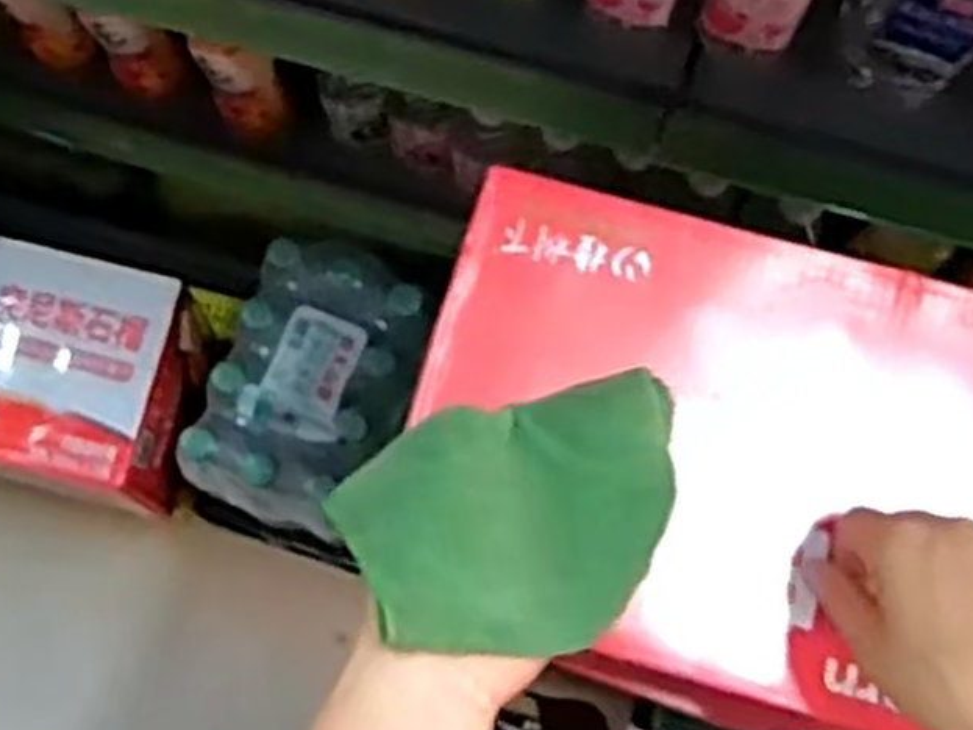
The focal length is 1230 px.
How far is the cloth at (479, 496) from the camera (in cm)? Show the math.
Endpoints: (326, 509), (672, 509)
Actual size: about 13.8 cm
Apparent size = 672 - 326 = 346 px
Depth = focal length * actual size / apparent size = 1230 * 13.8 / 346 = 49.1 cm
